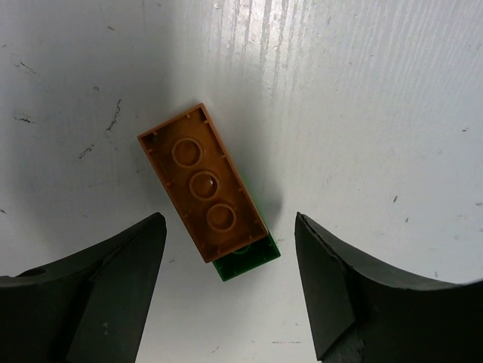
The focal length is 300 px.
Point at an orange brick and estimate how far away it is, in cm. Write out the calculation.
Position in the image: (204, 184)
Edge pixels: (170, 120), (236, 250)
Size in the image = √((236 − 170)² + (250 − 120)²) = 146 px
True size ≈ 6.3 cm
Depth = focal length × true size ÷ size in the image = 300 × 6.3 ÷ 146 = 12.9 cm
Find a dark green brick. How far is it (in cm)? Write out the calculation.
Position in the image: (245, 262)
Edge pixels: (218, 273), (275, 243)
Size in the image = √((275 − 218)² + (273 − 243)²) = 64 px
True size ≈ 3.2 cm
Depth = focal length × true size ÷ size in the image = 300 × 3.2 ÷ 64 = 15.0 cm
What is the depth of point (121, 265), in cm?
9.5
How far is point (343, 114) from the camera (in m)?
0.147
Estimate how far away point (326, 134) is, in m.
0.151
